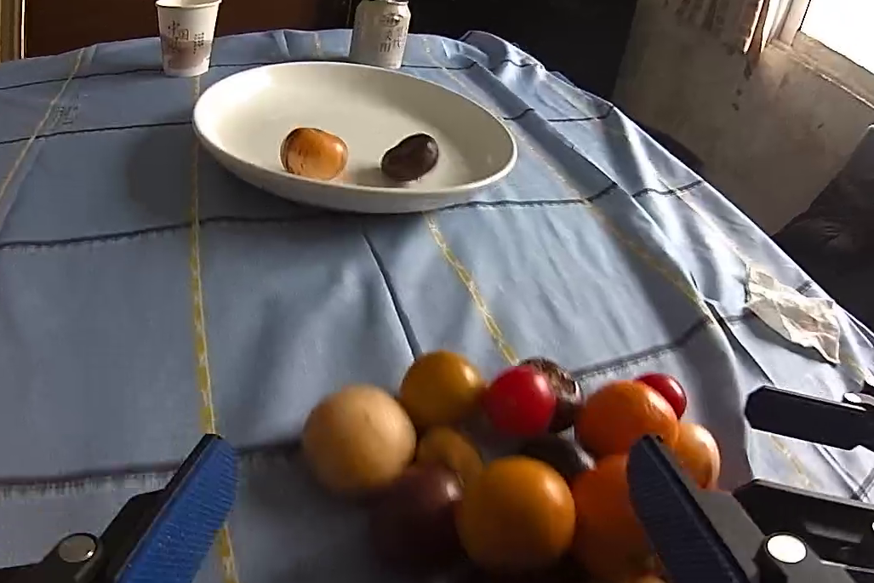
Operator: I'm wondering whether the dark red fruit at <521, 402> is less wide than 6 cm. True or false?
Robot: True.
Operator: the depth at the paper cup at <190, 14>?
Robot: The camera is 44.2 cm from the paper cup at <190, 14>.
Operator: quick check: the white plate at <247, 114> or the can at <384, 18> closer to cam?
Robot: That would be the white plate.
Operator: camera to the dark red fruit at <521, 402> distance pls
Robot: Depth: 20.7 cm.
